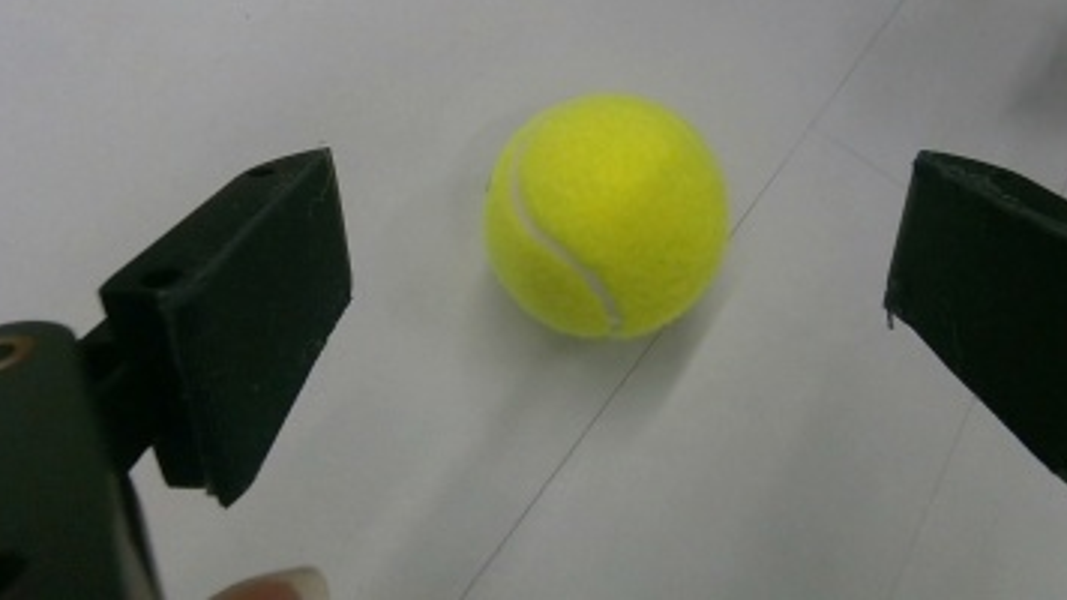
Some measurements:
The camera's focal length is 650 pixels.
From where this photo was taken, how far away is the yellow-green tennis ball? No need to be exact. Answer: Judging by eye, the yellow-green tennis ball is 0.15 meters from the camera.
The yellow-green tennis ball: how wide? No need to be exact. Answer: The span of the yellow-green tennis ball from edge to edge is 0.06 meters.
